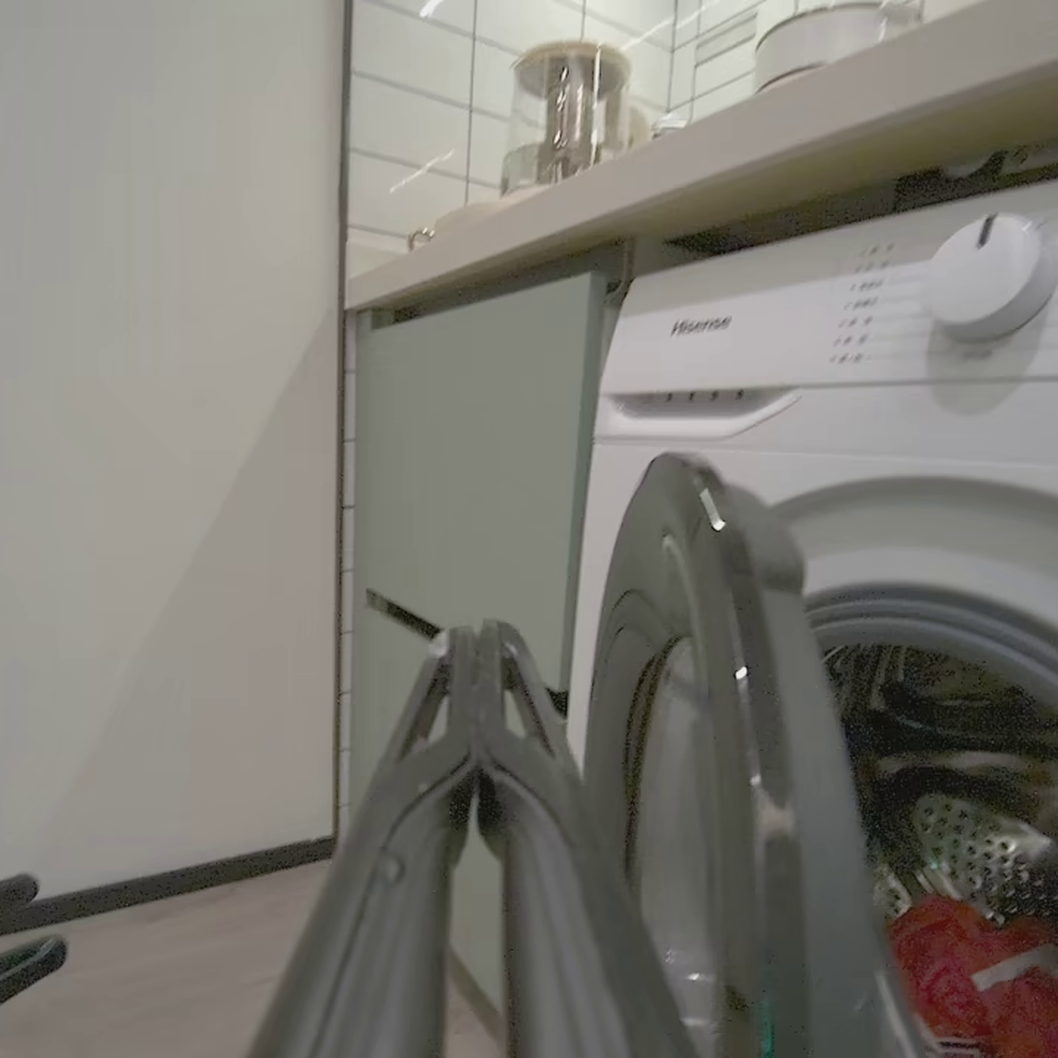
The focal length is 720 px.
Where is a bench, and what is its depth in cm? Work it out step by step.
Position in the image: (854, 125)
Edges: (857, 55), (888, 180)
Size in the image = √((888 - 857)² + (180 - 55)²) = 129 px
Real size ≈ 7.1 cm
Depth = focal length × real size / size in the image = 720 × 7.1 / 129 = 39.6 cm
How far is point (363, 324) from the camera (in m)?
1.096
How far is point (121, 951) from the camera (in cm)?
93.4
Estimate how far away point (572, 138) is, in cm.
86.2
